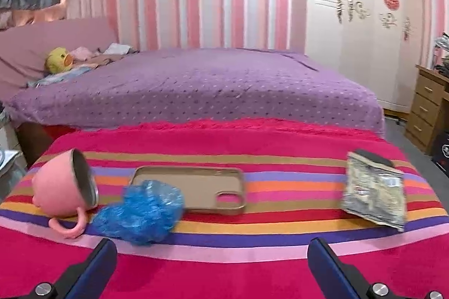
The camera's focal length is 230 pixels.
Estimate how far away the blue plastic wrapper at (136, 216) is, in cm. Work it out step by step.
Physical span ~ 6.4 cm
Endpoints: (130, 242), (147, 180)
Span in the image = sqrt((147 - 130)**2 + (242 - 180)**2) = 64 px
Distance from the camera = focal length * physical span / span in the image = 230 * 6.4 / 64 = 23.0 cm
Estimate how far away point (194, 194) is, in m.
0.29
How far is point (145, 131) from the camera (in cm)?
39.8
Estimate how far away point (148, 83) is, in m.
0.96
